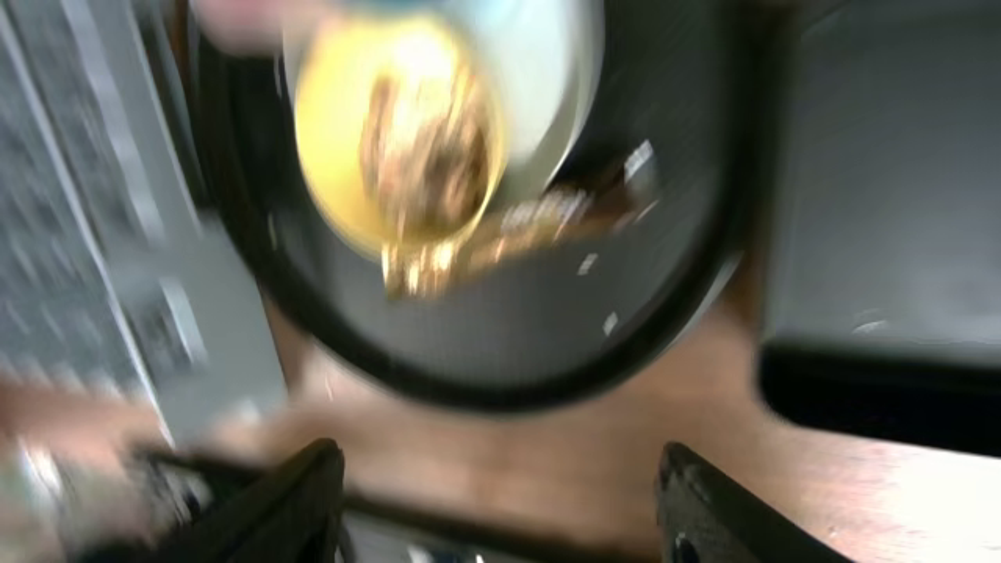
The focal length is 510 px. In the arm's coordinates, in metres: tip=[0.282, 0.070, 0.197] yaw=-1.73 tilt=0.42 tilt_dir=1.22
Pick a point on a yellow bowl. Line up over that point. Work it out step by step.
Yellow bowl: pixel (355, 46)
Going straight down, the gripper lands at: (651, 226)
Offset right in the image ≈ -0.148 m
Offset up in the image ≈ 0.089 m
Image right, in the arm's axes = (cos(yaw), sin(yaw)) = (cos(-1.73), sin(-1.73)) = (-0.159, -0.987)
Image up, in the arm's axes = (-sin(yaw), cos(yaw)) = (0.987, -0.159)
Move = offset right · image right + offset up · image up = -0.148 · (-0.159, -0.987) + 0.089 · (0.987, -0.159) = (0.111, 0.132) m
Target = tip + move = (0.282, 0.070) + (0.111, 0.132) = (0.393, 0.202) m
Length of the move = √(0.111² + 0.132²) = 0.172 m
Lined up before the move (within 0.02 m)? 0.172 ≥ 0.02, so no
